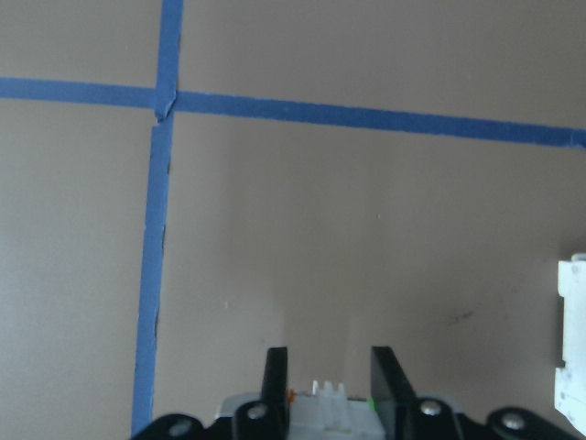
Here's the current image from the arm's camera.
If I'm looking through this camera, how far away is pixel x=428, y=173? Roughly is fine. Say it as you would aloud.
Answer:
Twenty centimetres.
Depth reading at pixel x=339, y=282? Roughly is fine. Say it as you would aloud.
Answer:
Twenty-one centimetres.
Depth estimate for pixel x=113, y=336, please. Roughly is fine. Say it as you would aloud.
Answer:
Twenty-one centimetres.
